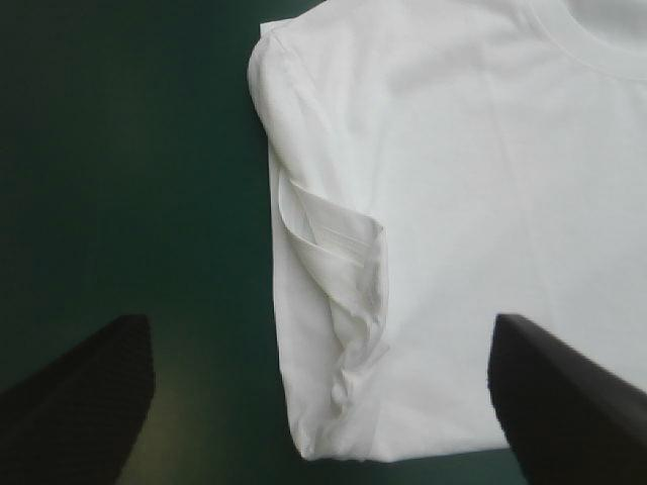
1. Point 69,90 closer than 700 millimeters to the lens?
Yep.
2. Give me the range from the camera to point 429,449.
276 millimeters.
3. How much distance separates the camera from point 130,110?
346 millimeters.
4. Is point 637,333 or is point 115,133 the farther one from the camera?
Point 115,133.
